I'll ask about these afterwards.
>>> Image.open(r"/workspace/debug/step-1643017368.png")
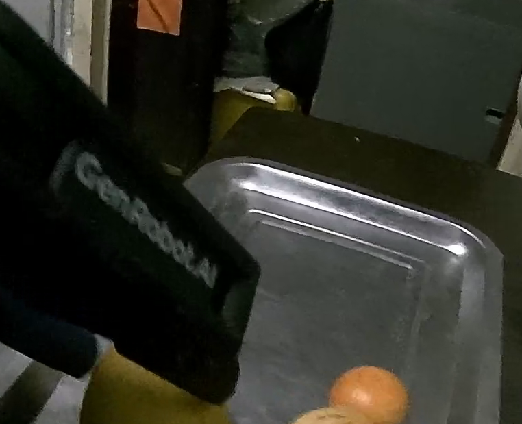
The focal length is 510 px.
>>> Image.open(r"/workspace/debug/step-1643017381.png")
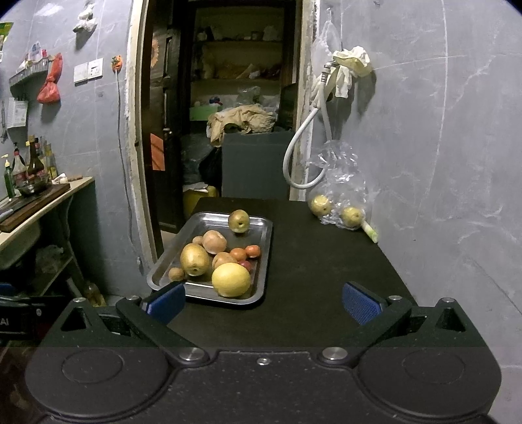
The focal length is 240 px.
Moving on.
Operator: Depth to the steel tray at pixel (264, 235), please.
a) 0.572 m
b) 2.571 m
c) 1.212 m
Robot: a
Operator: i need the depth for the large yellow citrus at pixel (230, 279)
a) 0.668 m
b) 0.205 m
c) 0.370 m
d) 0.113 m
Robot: c
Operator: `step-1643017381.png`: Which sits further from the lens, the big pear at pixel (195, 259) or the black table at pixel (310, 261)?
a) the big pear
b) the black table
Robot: b
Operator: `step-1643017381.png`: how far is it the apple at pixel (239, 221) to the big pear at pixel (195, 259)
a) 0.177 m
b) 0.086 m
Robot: a
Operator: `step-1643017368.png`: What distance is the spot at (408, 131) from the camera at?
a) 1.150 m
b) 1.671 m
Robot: a
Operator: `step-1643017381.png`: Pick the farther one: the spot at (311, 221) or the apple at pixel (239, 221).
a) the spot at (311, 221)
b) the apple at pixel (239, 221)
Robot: a
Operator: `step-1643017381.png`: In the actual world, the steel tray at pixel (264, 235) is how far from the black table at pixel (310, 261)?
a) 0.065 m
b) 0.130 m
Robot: b
